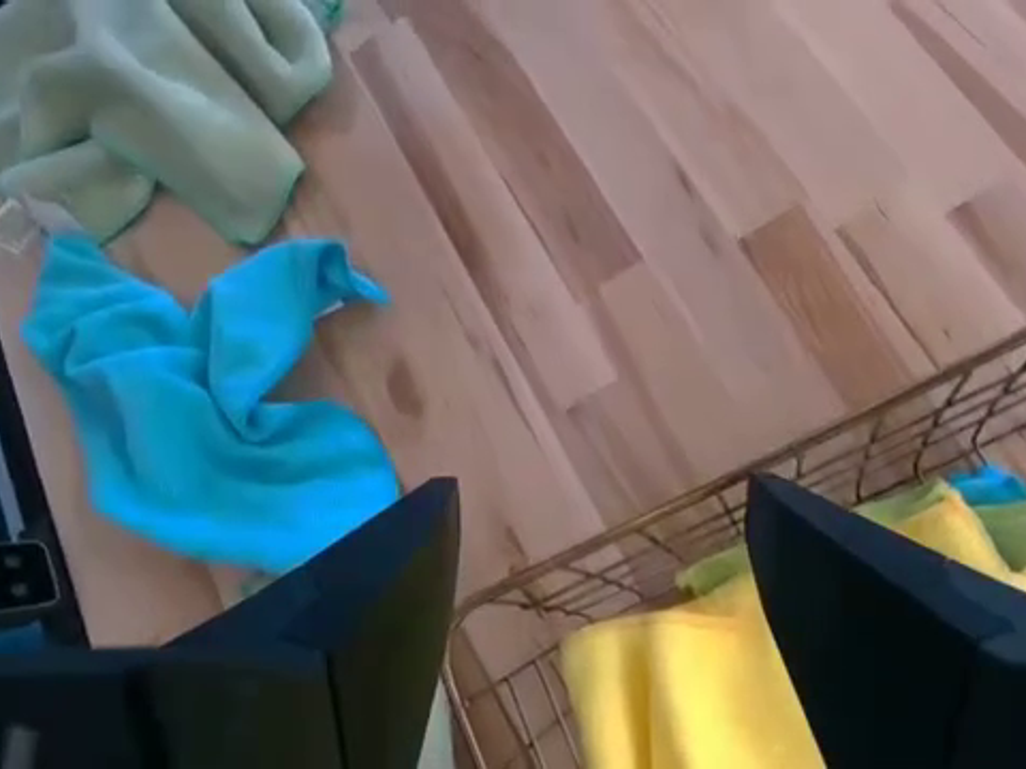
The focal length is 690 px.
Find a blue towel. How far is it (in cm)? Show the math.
Location: (244, 479)
Edge pixels: (209, 557), (213, 279)
Apparent size = √((213 - 209)² + (557 - 279)²) = 278 px
Actual size ≈ 15.6 cm
Distance = focal length × actual size / apparent size = 690 × 15.6 / 278 = 38.7 cm
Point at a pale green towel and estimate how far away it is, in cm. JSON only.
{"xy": [140, 92], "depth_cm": 43.1}
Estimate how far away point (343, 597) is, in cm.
6.7
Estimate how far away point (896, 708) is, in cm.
6.8
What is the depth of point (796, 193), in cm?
36.0
